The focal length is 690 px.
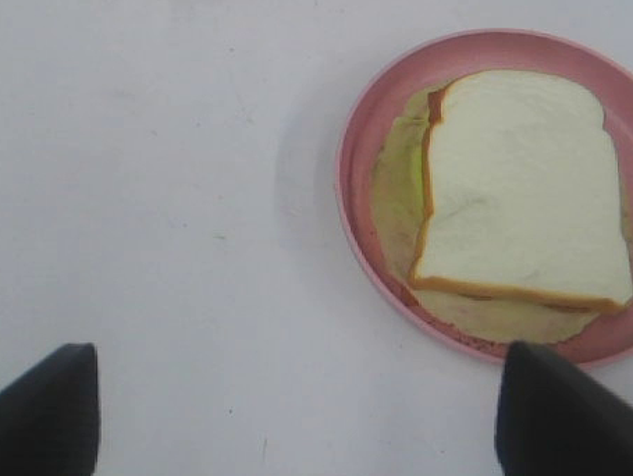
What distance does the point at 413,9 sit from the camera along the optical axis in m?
0.474

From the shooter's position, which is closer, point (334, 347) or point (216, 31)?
point (334, 347)

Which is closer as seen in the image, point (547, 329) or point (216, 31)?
point (547, 329)

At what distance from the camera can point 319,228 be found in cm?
41.3

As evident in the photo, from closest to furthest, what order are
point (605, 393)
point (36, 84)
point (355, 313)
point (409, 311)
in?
1. point (605, 393)
2. point (409, 311)
3. point (355, 313)
4. point (36, 84)

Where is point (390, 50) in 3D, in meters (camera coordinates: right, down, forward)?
(0.049, -0.125, 0.461)

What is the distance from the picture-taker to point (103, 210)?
410 mm

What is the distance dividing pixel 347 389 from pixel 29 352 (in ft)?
0.566

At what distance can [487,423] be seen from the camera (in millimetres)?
378

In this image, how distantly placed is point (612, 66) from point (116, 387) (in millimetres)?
345

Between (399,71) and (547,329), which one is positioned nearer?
(547,329)

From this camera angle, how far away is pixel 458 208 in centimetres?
36.6

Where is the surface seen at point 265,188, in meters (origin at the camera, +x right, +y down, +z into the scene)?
(-0.031, -0.030, 0.420)

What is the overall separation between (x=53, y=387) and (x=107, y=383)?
11.50 inches

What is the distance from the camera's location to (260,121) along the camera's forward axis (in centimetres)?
43.7

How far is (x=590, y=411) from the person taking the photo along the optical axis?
9.4 cm

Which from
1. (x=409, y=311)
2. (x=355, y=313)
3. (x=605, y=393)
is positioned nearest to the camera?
(x=605, y=393)

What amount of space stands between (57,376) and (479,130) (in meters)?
0.320

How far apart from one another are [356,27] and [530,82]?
0.421ft

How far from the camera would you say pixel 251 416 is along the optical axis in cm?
37.2

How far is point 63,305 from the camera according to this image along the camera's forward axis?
388 millimetres

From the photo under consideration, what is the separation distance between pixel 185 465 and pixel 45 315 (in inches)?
4.47

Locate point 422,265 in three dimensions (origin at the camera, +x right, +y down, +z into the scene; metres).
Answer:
(0.054, 0.014, 0.355)
